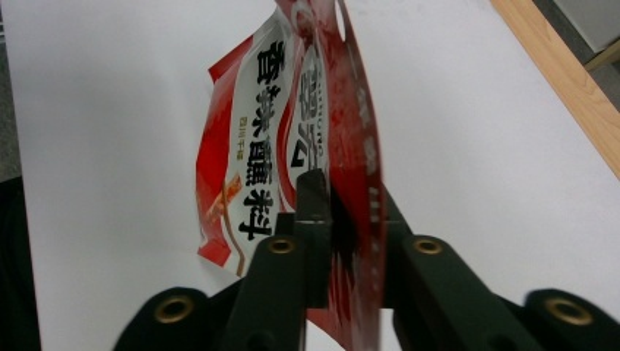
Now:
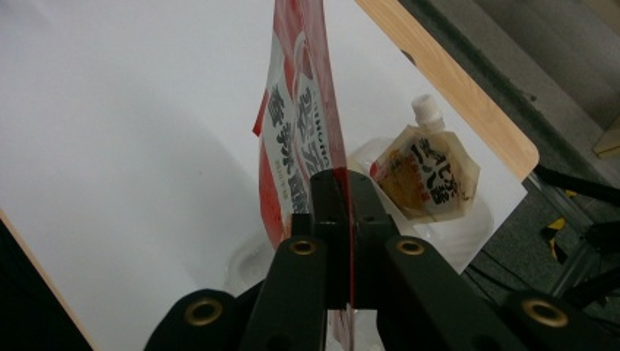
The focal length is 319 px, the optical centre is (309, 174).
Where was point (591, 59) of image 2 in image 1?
out of view
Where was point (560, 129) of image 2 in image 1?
out of view
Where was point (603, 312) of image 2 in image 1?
out of view
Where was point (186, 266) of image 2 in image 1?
out of view
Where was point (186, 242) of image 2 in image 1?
out of view
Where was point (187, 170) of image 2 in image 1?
out of view
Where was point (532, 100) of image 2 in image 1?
out of view
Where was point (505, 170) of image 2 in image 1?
out of view
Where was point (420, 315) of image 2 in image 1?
on the gripper
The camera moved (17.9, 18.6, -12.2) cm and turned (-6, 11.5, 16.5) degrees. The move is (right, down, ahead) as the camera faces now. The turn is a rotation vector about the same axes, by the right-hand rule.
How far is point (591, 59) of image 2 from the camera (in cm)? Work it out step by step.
In image 1: out of view, so can't triangulate
Depth ≈ 148.1 cm
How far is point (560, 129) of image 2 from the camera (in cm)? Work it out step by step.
In image 1: out of view, so can't triangulate
Depth ≈ 131.2 cm
